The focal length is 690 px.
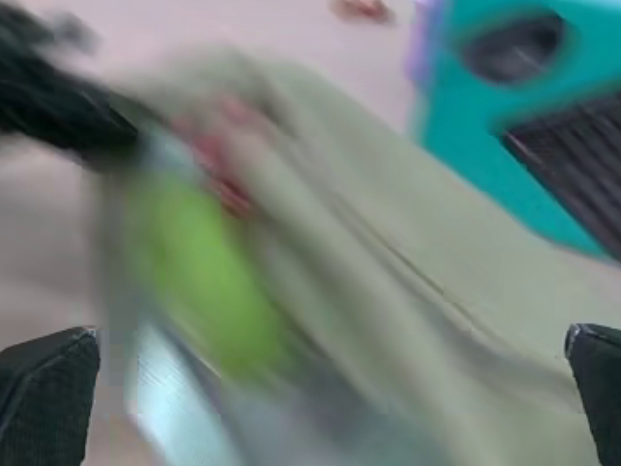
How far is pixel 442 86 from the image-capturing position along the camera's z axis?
461 millimetres

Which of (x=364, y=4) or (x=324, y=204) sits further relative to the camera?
(x=364, y=4)

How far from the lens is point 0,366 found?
3.02 inches

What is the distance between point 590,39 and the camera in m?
0.420

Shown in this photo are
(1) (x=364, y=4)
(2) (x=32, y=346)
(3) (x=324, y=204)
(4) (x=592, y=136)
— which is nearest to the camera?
(2) (x=32, y=346)

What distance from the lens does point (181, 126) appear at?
234 mm

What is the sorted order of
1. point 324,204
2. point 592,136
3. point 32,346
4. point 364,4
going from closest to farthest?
point 32,346 < point 324,204 < point 592,136 < point 364,4

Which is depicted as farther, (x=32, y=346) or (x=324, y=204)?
(x=324, y=204)

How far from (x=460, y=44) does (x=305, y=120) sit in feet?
0.839

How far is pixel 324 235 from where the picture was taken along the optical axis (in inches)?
7.72

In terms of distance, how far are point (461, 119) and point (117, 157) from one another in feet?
0.921

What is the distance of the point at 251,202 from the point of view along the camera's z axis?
8.25 inches

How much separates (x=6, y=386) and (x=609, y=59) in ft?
1.392

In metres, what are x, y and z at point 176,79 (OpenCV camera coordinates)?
(-0.047, -0.054, 0.244)

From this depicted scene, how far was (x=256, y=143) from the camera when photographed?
217 mm

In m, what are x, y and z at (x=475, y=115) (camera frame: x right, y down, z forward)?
(0.108, -0.077, 0.463)

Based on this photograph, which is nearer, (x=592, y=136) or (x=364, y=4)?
(x=592, y=136)

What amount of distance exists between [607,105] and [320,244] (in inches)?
12.05

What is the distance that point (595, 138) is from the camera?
1.451ft

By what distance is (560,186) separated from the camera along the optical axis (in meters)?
0.463

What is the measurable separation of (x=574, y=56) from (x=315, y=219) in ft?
0.963

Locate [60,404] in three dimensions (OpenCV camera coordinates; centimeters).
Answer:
(-3.1, 2.1, 8.2)

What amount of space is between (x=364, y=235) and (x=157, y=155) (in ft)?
0.271
